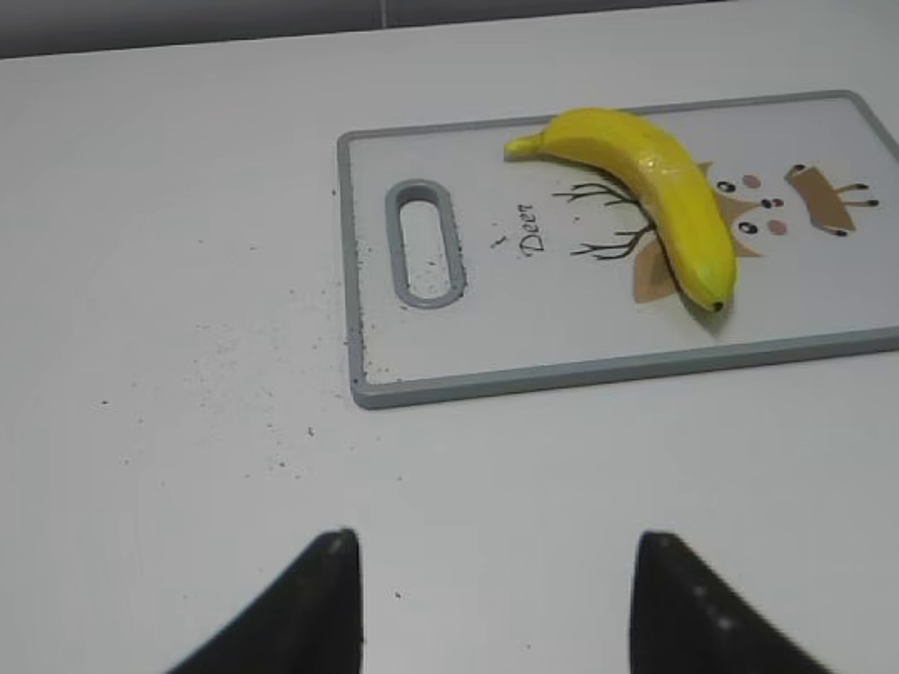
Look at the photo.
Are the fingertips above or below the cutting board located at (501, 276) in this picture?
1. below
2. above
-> 1
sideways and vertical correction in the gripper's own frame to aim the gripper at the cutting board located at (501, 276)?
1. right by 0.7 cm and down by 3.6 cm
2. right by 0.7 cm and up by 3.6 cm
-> 1
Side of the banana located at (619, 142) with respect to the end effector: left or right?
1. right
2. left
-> 1
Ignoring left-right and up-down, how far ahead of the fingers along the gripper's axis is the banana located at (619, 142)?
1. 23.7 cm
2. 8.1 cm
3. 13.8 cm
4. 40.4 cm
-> 4
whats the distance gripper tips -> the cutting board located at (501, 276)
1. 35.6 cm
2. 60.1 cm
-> 1
